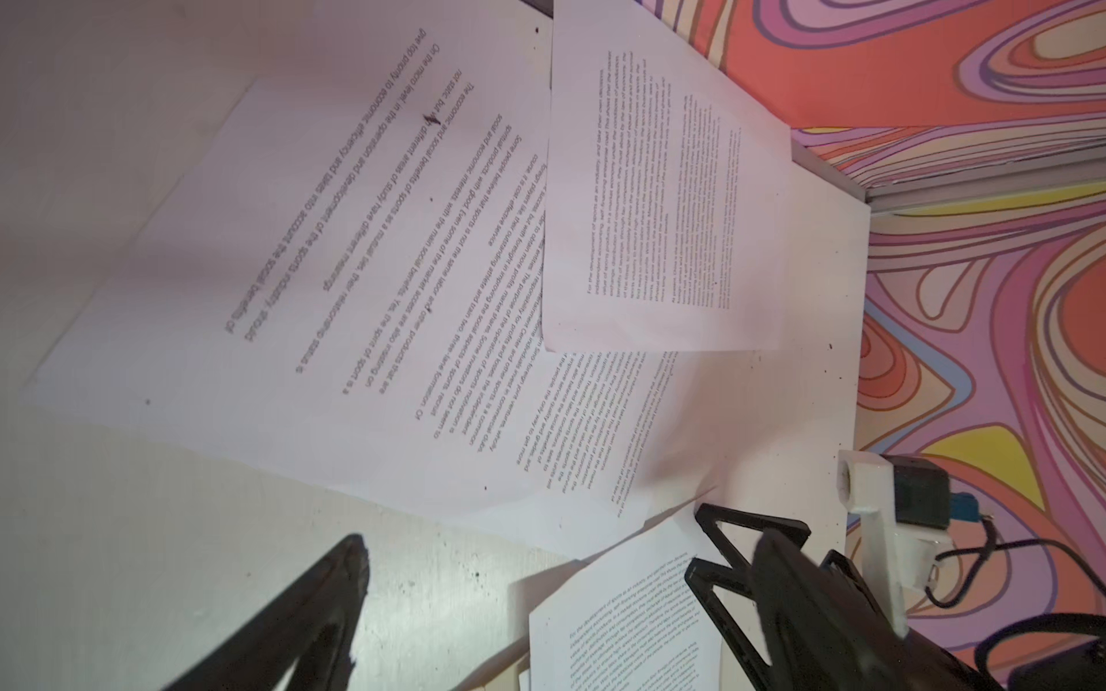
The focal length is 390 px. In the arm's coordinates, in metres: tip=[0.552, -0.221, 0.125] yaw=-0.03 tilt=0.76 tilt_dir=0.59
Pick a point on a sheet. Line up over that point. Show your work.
Sheet: at (670, 154)
Where the gripper would land: (409, 450)
Error right in the picture: about 0.185 m
Error up in the picture: about 0.166 m
Picture right, in the arm's axes = (cos(yaw), sin(yaw)) = (cos(-0.03), sin(-0.03)) = (1.000, -0.030)
Picture up, in the arm's axes = (-sin(yaw), cos(yaw)) = (0.030, 1.000)
Move = error right * picture right + error up * picture up = 0.185 * (1.000, -0.030) + 0.166 * (0.030, 1.000) = (0.190, 0.160) m
New position = tip + move = (0.552, -0.221) + (0.190, 0.160) = (0.742, -0.061) m
Length of the move = sqrt(0.190^2 + 0.160^2) = 0.248 m
Lined up to begin with (within 0.02 m)? 0.248 >= 0.02, so no
